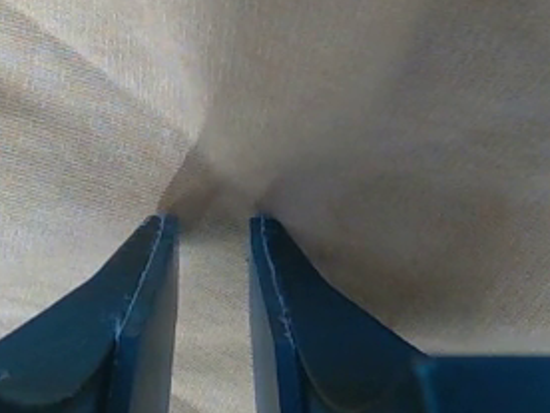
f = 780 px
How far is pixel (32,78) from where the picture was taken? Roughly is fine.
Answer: 0.14 meters.
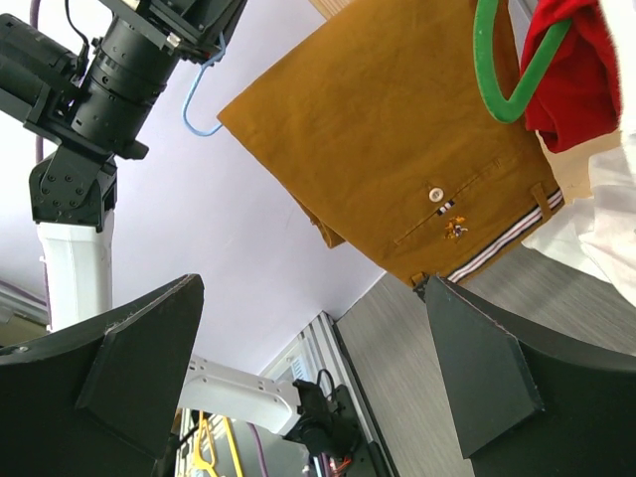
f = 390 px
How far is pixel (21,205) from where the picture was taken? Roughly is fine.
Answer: 0.67 meters.
